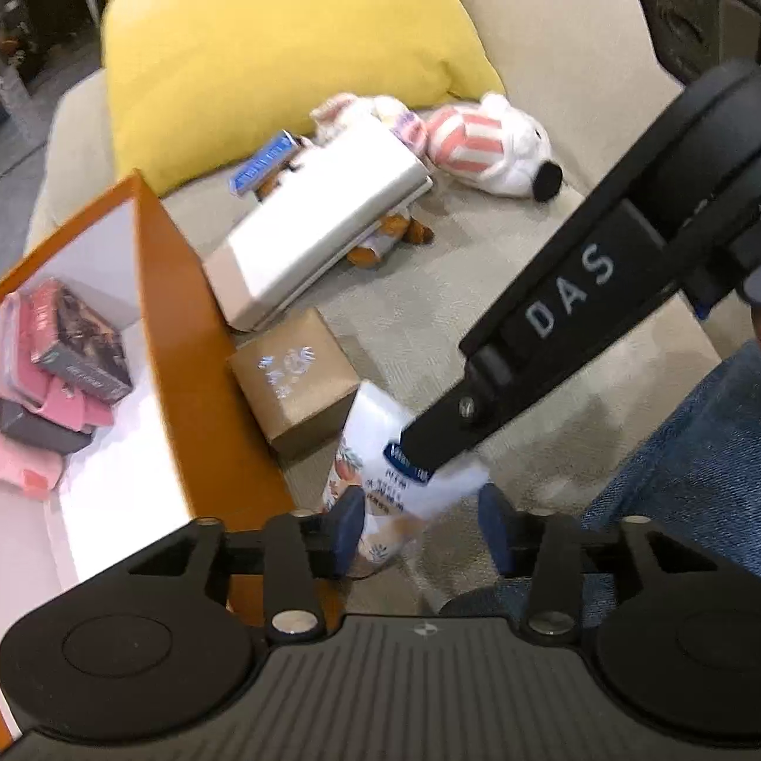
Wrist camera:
farther object (the dark box @ (80, 346) | the orange storage box @ (188, 375)) - the dark box
spatial distance the yellow cushion @ (276, 71) to the white flat case @ (317, 223) - 9.8 inches
the brown gift box @ (294, 381) real width - 2.3 inches
